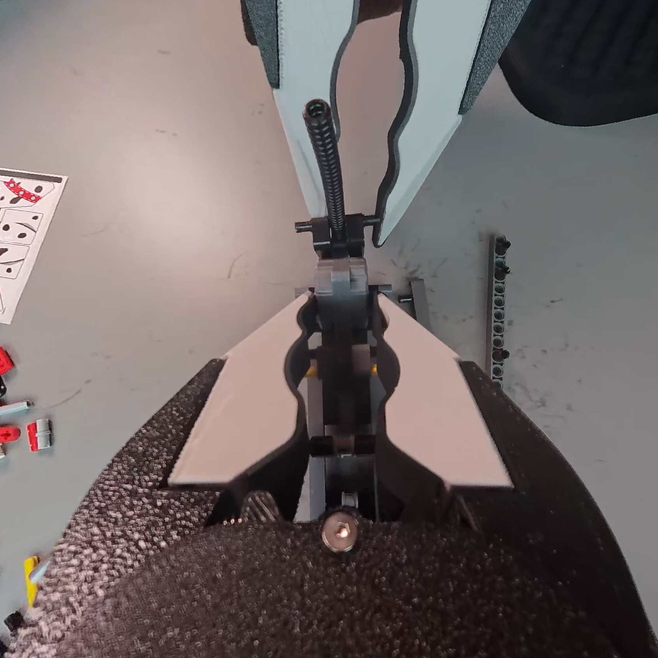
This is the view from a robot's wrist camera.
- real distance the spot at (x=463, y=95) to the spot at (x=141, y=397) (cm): 21.5
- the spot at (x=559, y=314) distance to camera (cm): 17.9
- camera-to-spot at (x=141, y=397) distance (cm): 18.8
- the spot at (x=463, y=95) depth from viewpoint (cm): 11.6
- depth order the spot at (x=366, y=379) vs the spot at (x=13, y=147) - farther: spot at (x=13, y=147)
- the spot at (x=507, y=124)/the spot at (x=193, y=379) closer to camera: spot at (x=193, y=379)
